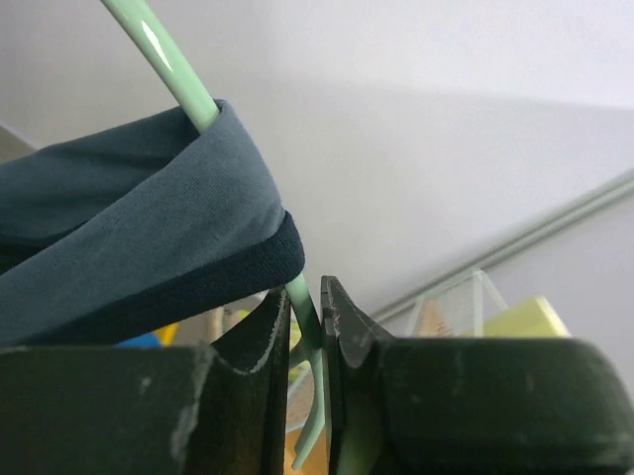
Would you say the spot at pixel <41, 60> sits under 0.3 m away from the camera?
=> No
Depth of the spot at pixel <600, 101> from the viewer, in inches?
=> Measured from the camera, the spot at pixel <600, 101> is 24.4 in away.
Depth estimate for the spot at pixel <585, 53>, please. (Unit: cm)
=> The spot at pixel <585, 53> is at a depth of 57.7 cm.
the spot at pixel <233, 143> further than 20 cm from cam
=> No
